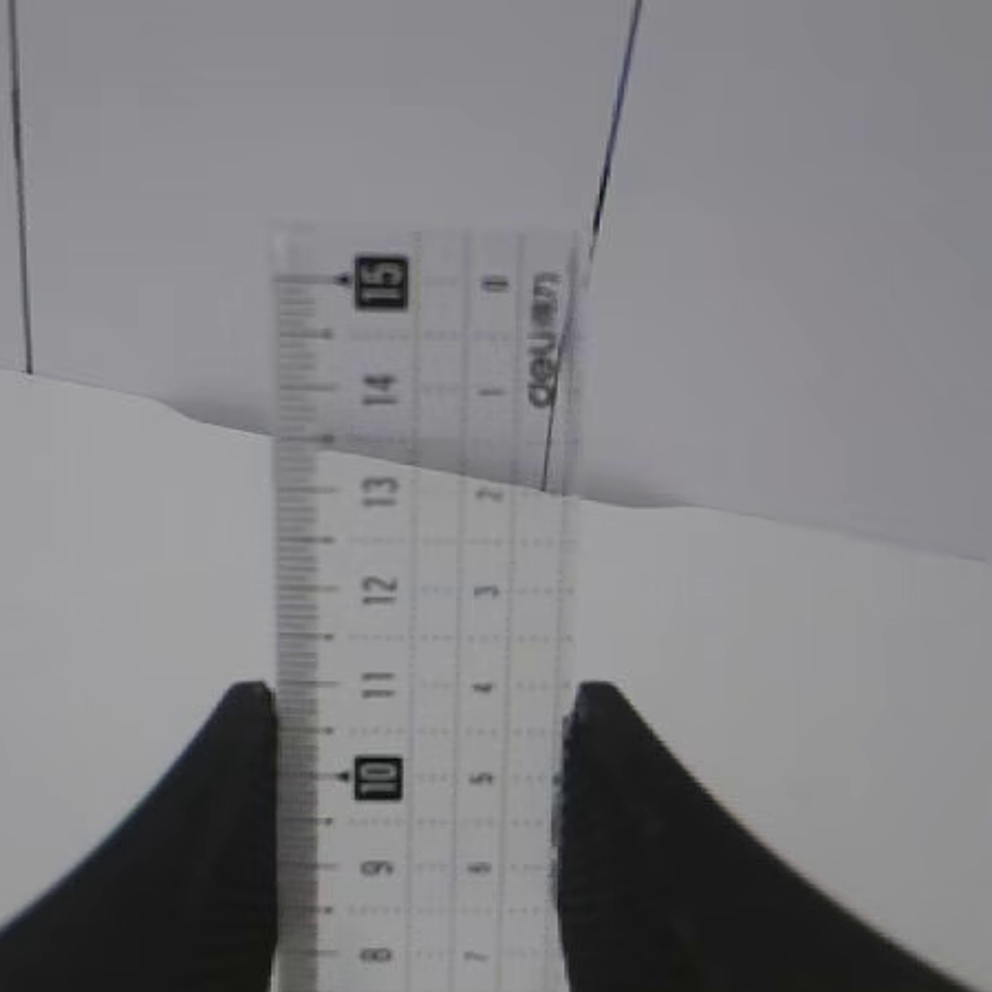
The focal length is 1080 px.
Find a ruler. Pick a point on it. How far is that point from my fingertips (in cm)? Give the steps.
Where the fingertips would meet: pixel (414, 714), depth ≈ 12.1 cm
Ruler: pixel (424, 373), depth ≈ 10.9 cm
Ahead = object depth - fingertip depth = 10.9 - 12.1 = -1.2 cm
Right of the fingertips ≈ 0.1 cm
Down from the fingertips ≈ -3.7 cm
Straight-line distance = √(ahead² + right² + down²) = √((-1.2)² + 0.1² + (-3.7)²) = 3.9 cm
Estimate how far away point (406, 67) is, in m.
0.67
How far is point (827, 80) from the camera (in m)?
0.62
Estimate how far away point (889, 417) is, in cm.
68.9
